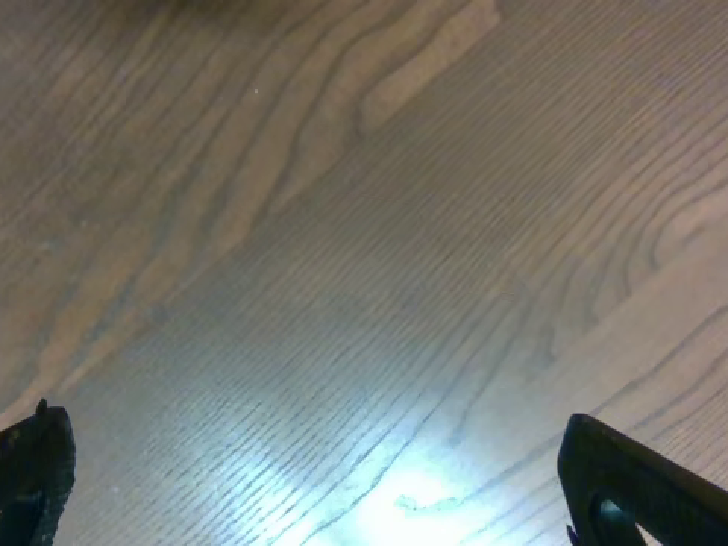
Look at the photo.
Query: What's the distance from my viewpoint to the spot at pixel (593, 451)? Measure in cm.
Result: 8.8 centimetres
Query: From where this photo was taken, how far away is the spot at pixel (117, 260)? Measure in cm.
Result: 25.6 centimetres
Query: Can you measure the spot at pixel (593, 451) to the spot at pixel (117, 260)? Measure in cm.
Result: 24.5 centimetres
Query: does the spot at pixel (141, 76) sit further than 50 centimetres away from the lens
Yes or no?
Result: no
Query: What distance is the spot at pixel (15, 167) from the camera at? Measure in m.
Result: 0.241 metres
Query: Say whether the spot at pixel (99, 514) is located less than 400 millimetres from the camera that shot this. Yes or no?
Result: yes
